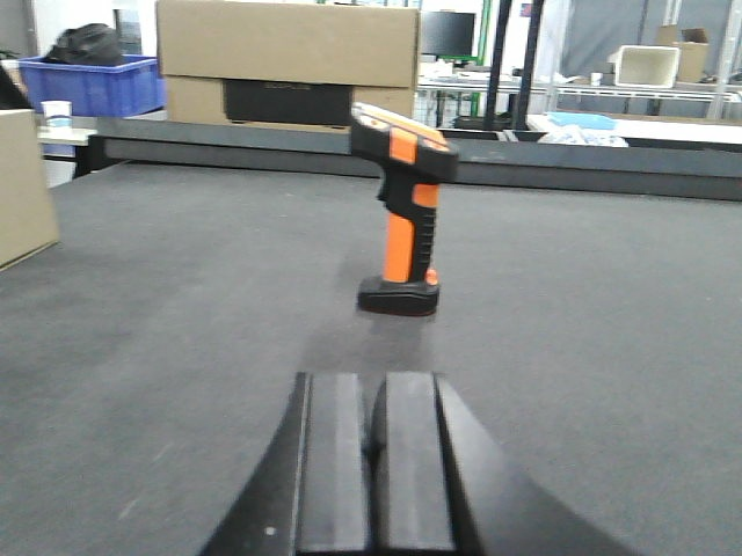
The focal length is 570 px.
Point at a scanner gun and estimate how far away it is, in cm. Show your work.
Position in the image: (405, 209)
Opposite edges: (404, 117), (404, 314)
Apparent span = 314 - 117 = 197 px
Physical span ~ 17.0 cm
Distance = focal length * physical span / apparent span = 570 * 17.0 / 197 = 49.2 cm
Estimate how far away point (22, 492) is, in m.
0.301
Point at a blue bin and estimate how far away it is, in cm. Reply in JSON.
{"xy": [92, 85], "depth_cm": 183.7}
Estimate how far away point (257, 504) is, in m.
0.078
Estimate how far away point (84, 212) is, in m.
0.811
